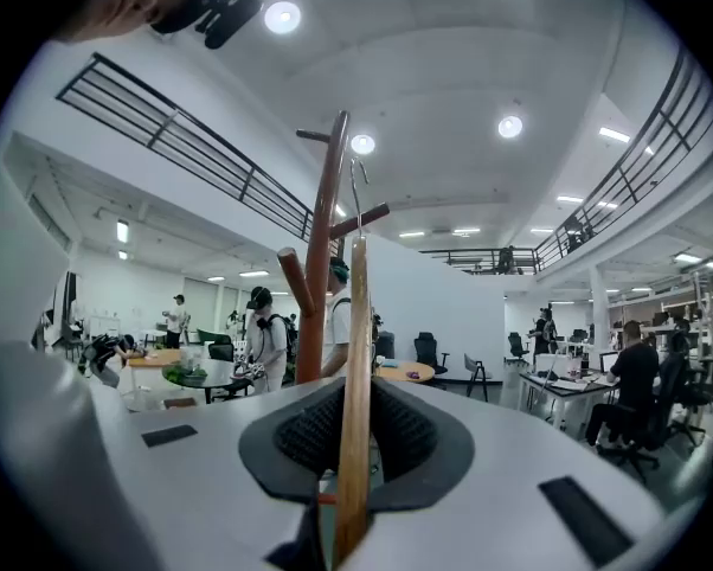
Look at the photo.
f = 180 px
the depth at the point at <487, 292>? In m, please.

3.844 m.

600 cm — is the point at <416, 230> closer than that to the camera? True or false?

False.

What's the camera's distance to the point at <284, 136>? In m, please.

3.494 m.

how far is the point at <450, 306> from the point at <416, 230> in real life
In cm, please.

528.2 cm.

